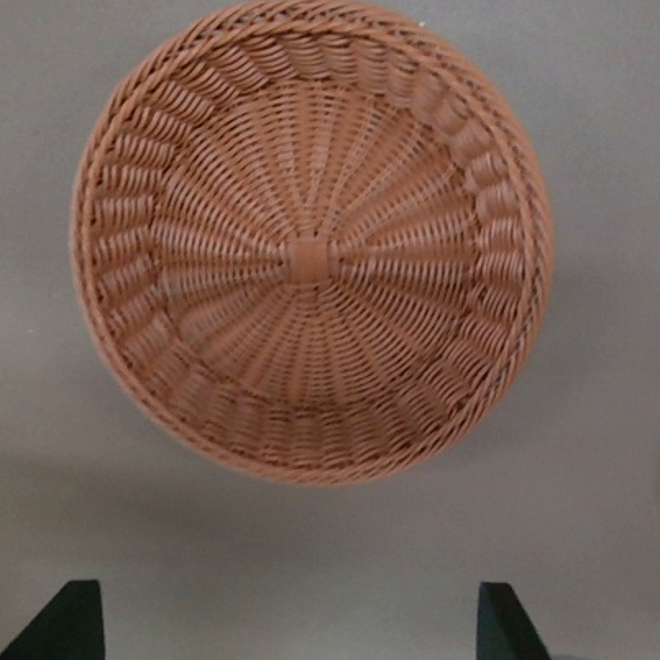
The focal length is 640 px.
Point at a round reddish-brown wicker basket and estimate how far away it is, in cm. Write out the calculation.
Position in the image: (311, 212)
Opposite edges: (74, 241), (550, 241)
Apparent size = 550 - 74 = 476 px
Physical size ≈ 28.4 cm
Distance from the camera = focal length * physical size / apparent size = 640 * 28.4 / 476 = 38.2 cm
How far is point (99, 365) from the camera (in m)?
0.479
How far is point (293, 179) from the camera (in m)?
0.408
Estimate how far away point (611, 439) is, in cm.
47.0
